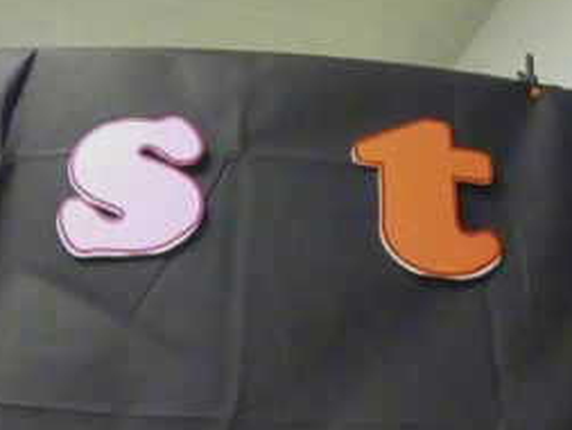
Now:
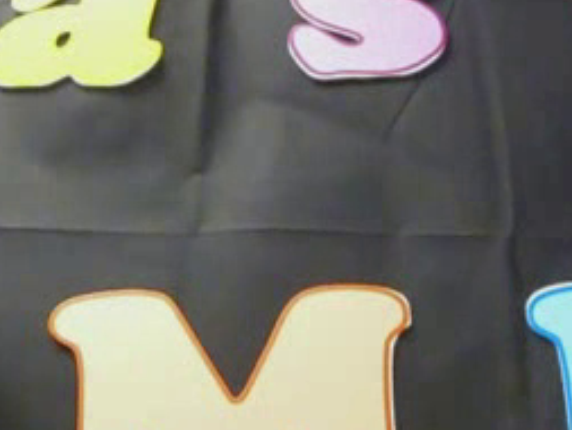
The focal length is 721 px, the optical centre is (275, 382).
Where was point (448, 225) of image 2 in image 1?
[174, 406]
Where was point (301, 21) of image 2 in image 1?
[73, 194]
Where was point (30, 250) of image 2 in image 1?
out of view
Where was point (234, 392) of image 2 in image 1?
out of view
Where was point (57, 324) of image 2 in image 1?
out of view
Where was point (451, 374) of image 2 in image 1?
out of view
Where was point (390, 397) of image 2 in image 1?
out of view
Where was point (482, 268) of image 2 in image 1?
out of view
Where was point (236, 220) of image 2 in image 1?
out of view
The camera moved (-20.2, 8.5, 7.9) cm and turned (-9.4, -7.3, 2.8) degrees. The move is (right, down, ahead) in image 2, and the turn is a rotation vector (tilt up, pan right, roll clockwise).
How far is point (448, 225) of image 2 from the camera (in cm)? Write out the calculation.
Same point in image 1: (174, 406)
Lens distortion: too large to triangulate
Depth by eye ≈ 73.9 cm
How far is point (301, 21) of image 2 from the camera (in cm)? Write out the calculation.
Same point in image 1: (73, 194)
Lens distortion: too large to triangulate
Depth by eye ≈ 78.3 cm
